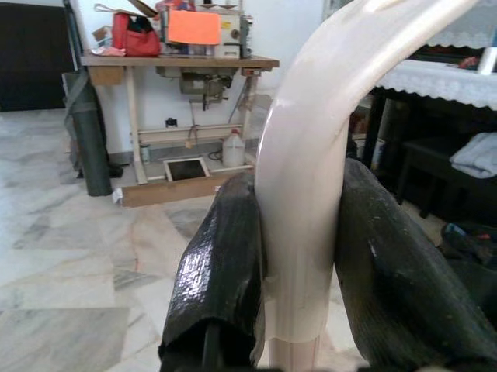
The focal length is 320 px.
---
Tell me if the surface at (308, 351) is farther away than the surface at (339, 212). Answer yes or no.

yes

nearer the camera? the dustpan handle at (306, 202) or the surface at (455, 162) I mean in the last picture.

the dustpan handle at (306, 202)

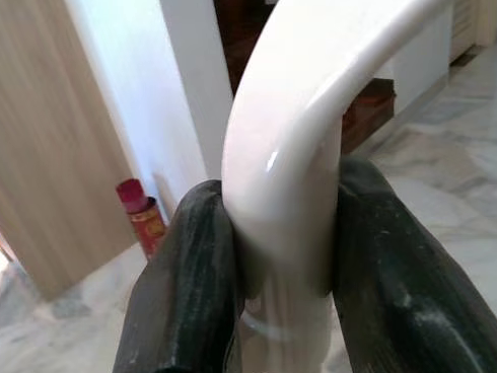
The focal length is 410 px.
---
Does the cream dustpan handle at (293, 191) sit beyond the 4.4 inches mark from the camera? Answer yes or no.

no

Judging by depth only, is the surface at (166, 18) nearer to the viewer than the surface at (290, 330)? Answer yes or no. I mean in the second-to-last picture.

no

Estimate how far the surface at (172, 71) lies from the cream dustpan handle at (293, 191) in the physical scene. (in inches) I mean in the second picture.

approx. 36.3 inches

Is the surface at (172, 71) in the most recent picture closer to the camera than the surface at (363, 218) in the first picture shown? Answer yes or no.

no

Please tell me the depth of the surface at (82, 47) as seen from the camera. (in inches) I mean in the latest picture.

approx. 45.2 inches

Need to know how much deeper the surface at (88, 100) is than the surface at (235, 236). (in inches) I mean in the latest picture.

approx. 44.3 inches

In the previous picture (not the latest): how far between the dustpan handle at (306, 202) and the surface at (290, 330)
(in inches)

approx. 2.0 inches

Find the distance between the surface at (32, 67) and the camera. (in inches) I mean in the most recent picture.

approx. 42.0 inches

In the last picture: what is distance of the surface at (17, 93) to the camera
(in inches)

approx. 41.7 inches

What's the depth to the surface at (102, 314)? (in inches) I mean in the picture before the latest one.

approx. 39.0 inches

